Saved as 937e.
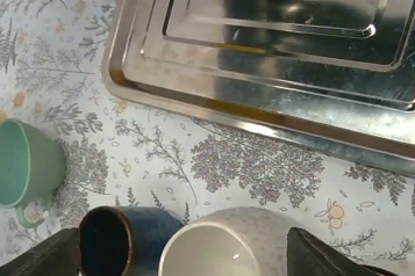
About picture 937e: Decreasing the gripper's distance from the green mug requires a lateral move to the left.
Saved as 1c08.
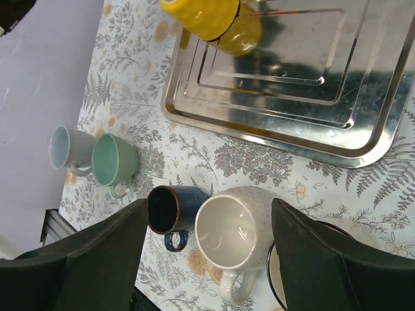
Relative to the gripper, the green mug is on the left.
